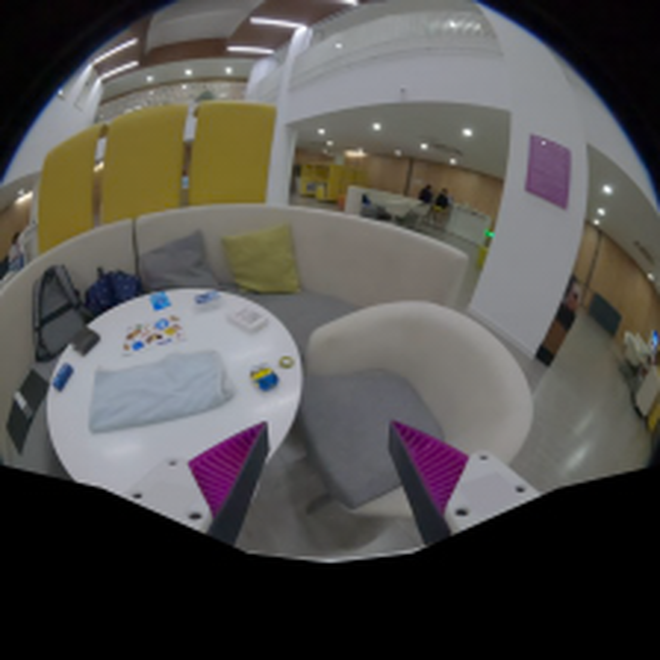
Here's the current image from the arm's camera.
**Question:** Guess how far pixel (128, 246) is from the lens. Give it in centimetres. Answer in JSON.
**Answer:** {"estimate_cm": 111.2}

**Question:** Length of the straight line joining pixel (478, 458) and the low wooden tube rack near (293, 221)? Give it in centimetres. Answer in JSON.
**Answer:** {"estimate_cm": null}

